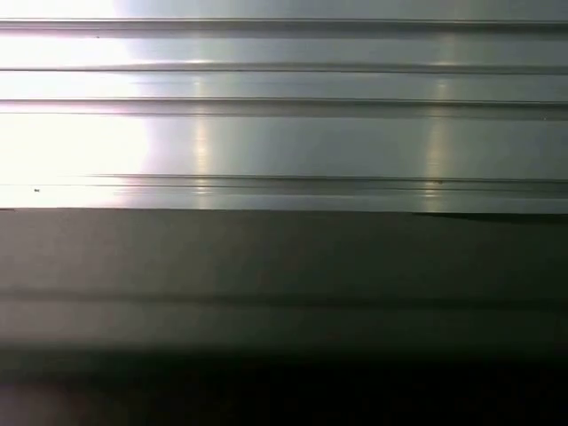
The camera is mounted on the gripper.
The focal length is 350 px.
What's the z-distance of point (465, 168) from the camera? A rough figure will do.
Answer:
About 19 cm
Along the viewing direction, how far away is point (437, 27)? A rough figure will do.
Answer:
About 18 cm
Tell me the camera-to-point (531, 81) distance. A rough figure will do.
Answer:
About 18 cm
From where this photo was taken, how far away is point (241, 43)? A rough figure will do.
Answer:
About 18 cm
